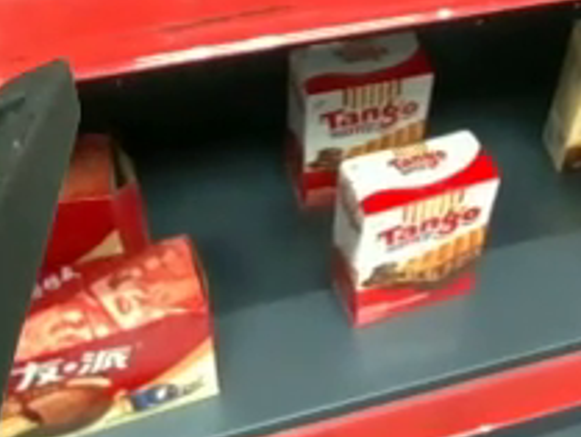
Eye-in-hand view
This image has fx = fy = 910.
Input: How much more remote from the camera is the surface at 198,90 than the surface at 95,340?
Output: It's 8.4 inches deeper.
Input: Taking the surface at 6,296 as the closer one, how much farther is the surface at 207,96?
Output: Something like 24.8 inches.
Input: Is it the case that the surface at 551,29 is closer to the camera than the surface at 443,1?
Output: No
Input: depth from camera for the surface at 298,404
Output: Roughly 24.0 inches.
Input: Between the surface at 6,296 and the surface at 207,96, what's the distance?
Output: Around 25.2 inches, point to point.
